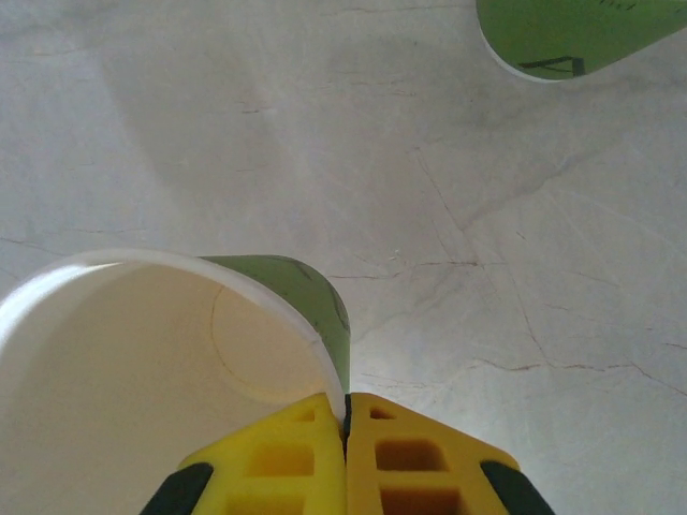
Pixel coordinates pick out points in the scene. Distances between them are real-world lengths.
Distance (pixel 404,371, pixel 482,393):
0.038m
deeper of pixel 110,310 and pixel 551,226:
Pixel 551,226
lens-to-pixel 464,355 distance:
0.197m
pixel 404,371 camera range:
0.203m
